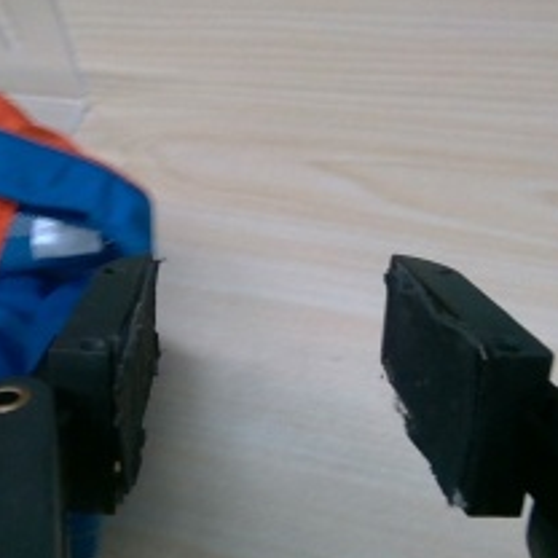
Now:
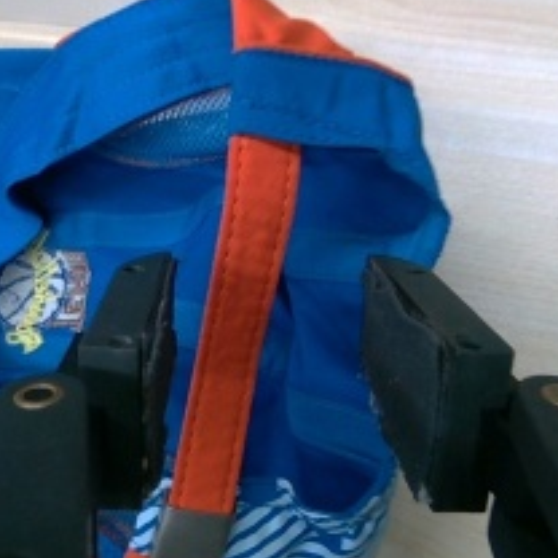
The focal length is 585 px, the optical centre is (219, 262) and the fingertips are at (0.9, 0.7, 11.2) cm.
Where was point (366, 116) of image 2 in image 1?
[86, 196]
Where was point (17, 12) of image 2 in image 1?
out of view
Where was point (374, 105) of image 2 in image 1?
[96, 191]
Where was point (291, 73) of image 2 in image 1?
[20, 153]
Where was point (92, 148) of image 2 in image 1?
out of view
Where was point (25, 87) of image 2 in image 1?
out of view
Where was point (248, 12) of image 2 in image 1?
out of view
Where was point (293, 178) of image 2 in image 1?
[1, 231]
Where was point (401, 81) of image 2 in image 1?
[128, 186]
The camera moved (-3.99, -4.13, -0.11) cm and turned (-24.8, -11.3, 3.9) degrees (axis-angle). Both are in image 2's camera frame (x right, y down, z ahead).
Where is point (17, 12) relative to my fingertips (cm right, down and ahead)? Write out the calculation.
Same point in image 1: out of view, so can't triangulate
Depth by eye ≈ 25.0 cm
Right of the camera = (x - centre x) · depth / focal length = (17 - 219) · 25.0 / 585 = -8.6 cm
Down from the camera = (y - centre y) · depth / focal length = (12 - 262) · 25.0 / 585 = -10.7 cm
From the fingertips = (right, down, depth) - fingertips = (-8.6, -10.7, 25.0) - (0.9, 0.7, 11.2) = (-9.5, -11.4, 13.8) cm
Between the fingers? no
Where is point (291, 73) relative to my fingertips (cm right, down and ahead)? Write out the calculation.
Same point in image 1: (20, 153)
Lens distortion: small
With the camera's turn undone = (20, 153) rotated by (24.8, 11.3, -3.9) degrees = (101, -125)
Parallax in y = -125 - 73 = -198 px
Pixels from centre = -125 - 262 = -387 px
Depth = (focal length · move down - pixels from centre · move ahead) / parallax = (585 · (-4.13) - (-387) · (-0.11)) / (-198) = (-2416.05 - 42.57) / (-198) = -2458.62 / (-198) = 12.4 cm
Right of the camera = (x - centre x) · depth / focal length = (291 - 219) · 12.4 / 585 = 1.5 cm
Down from the camera = (y - centre y) · depth / focal length = (73 - 262) · 12.4 / 585 = -4.0 cm
From the fingertips = (right, down, depth) - fingertips = (1.5, -4.0, 12.4) - (0.9, 0.7, 11.2) = (0.6, -4.7, 1.2) cm
Between the fingers? no
